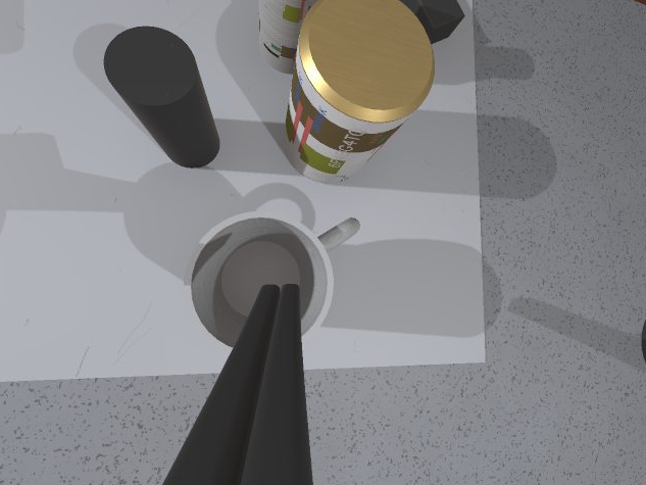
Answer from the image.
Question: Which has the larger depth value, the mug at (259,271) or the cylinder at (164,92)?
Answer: the mug

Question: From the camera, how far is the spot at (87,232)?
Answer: 20.8 centimeters

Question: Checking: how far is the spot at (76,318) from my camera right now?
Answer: 20.1 centimeters

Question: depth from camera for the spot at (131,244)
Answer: 21.3 centimeters

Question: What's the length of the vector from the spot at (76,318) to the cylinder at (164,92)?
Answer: 16.7 centimeters

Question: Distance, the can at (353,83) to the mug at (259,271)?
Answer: 14.6 centimeters

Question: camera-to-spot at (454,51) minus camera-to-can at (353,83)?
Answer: 15.0 centimeters

